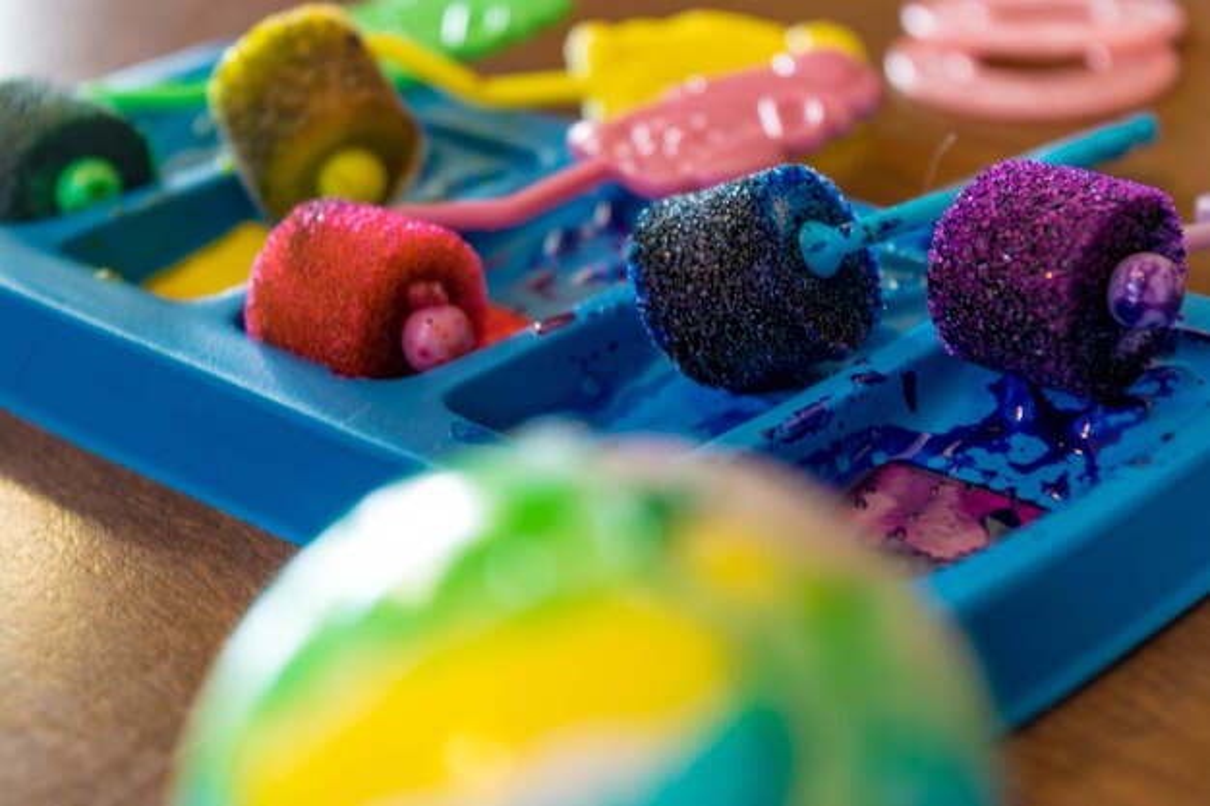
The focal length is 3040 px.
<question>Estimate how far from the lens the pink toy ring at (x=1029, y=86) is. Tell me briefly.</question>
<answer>549 millimetres.</answer>
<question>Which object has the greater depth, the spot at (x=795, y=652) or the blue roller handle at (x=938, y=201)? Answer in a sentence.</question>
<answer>I think the blue roller handle at (x=938, y=201).</answer>
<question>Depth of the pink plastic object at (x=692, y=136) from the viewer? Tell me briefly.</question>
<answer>Around 496 millimetres.</answer>
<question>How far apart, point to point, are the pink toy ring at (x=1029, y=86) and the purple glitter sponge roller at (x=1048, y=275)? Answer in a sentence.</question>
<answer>The distance is about 168 millimetres.</answer>
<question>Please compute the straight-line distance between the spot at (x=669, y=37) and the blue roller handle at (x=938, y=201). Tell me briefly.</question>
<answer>Around 147 millimetres.</answer>
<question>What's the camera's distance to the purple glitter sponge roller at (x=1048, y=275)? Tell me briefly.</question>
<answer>Looks like 387 millimetres.</answer>
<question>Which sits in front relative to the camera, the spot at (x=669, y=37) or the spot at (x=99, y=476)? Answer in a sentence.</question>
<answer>The spot at (x=99, y=476) is nearer.</answer>
